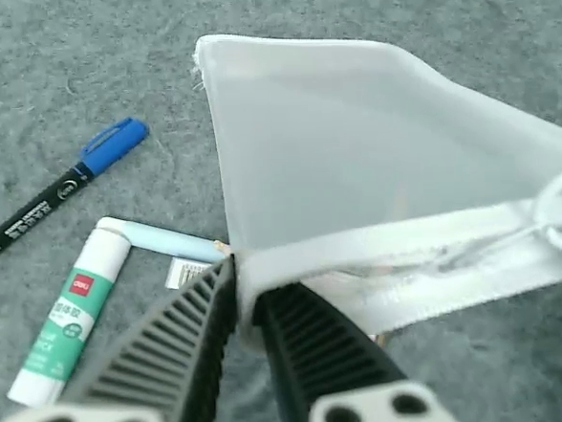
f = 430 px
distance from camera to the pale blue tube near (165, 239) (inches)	9
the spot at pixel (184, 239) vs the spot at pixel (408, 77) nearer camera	spot at pixel (184, 239)
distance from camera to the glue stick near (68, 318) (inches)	9
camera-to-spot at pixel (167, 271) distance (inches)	9
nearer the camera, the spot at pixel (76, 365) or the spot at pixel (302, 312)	spot at pixel (302, 312)
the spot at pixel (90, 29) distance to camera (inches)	12
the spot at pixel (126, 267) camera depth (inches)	9
